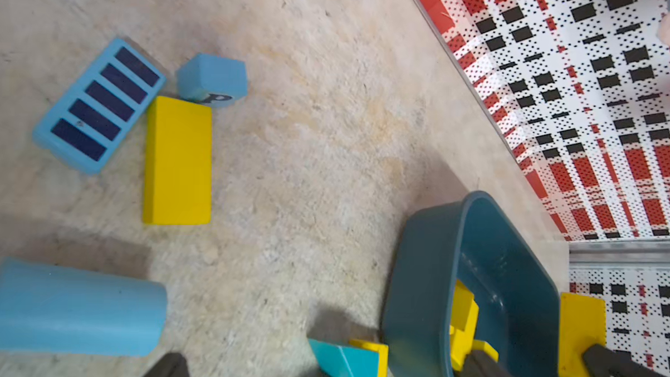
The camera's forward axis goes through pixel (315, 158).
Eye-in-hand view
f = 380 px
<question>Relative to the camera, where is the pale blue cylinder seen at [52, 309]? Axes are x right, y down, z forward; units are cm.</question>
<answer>(-9.8, 5.1, 13.6)</answer>
